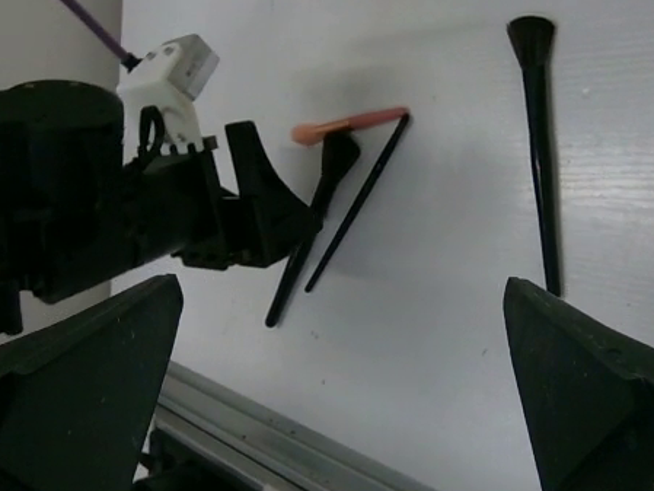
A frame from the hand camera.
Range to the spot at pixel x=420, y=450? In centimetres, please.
42.0 centimetres.
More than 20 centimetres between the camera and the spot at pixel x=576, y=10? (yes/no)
Yes.
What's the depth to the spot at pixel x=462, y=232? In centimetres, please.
38.7 centimetres.
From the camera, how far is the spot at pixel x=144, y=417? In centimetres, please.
13.3 centimetres.
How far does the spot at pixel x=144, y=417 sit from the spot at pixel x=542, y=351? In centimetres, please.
8.9 centimetres.
